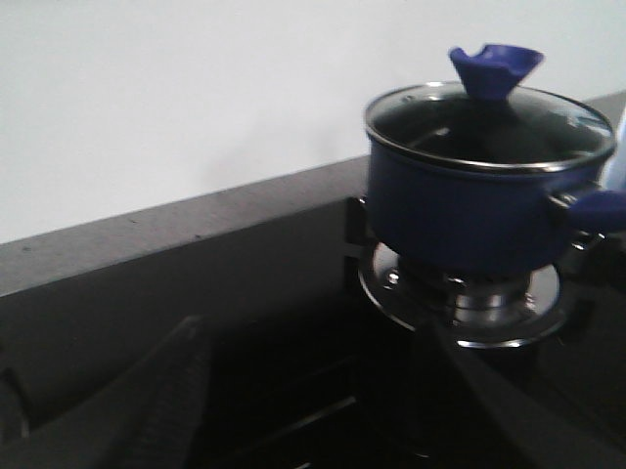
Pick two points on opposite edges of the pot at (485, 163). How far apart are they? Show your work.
True size ≈ 16.1 cm
Edge pixels: (494, 45), (496, 274)
Apparent size = sqrt((496 - 494)^2 + (274 - 45)^2) = 229 px
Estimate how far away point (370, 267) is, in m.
0.42
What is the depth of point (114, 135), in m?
0.49
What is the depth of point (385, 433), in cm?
30.2
